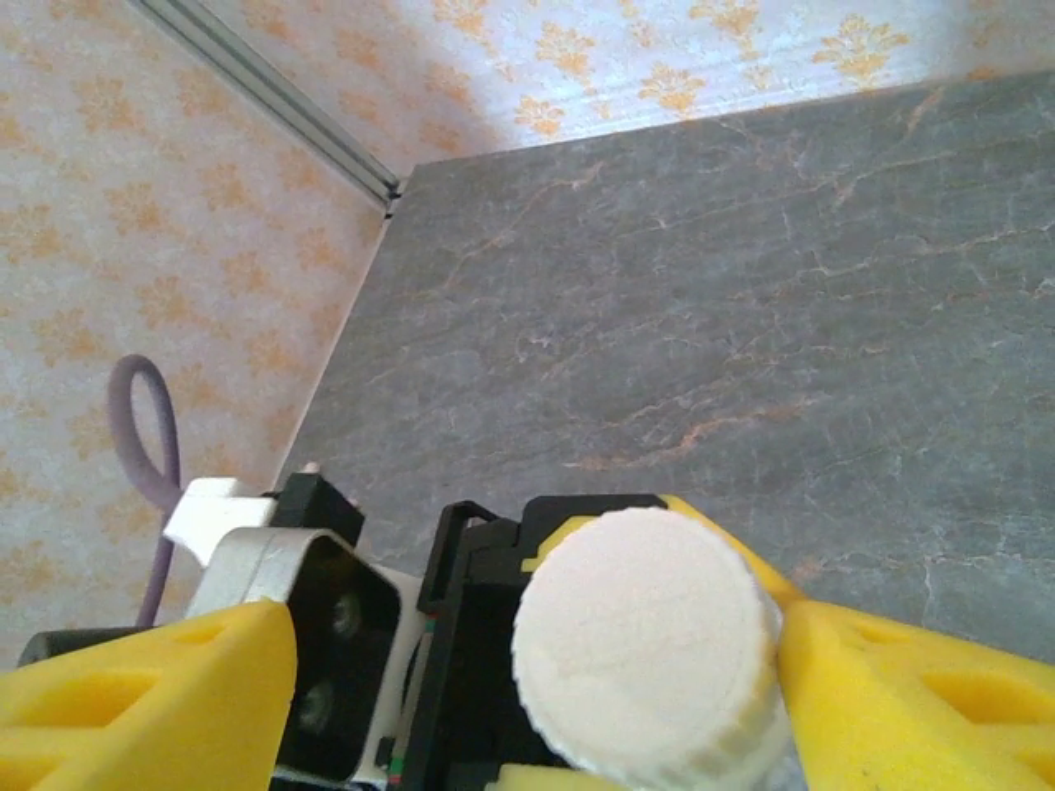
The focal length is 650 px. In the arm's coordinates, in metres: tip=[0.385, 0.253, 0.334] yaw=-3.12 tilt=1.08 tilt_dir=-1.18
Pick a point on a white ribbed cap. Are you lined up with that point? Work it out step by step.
White ribbed cap: pixel (647, 630)
Where the gripper would land, going straight down: (536, 632)
Error right in the image ≈ 0.016 m
Error up in the image ≈ 0.000 m
Image right, in the arm's axes = (cos(yaw), sin(yaw)) = (cos(-3.12), sin(-3.12)) = (-1.000, -0.022)
Image up, in the arm's axes = (-sin(yaw), cos(yaw)) = (0.022, -1.000)
Move = error right × image right + error up × image up = 0.016 × (-1.000, -0.022) + 0.000 × (0.022, -1.000) = (-0.016, 0.000) m
Target = tip + move = (0.385, 0.253) + (-0.016, 0.000) = (0.369, 0.253) m
Length of the move = √((-0.016)² + 0.000²) = 0.016 m
Lined up (within 0.02 m)? 0.016 < 0.02, so yes
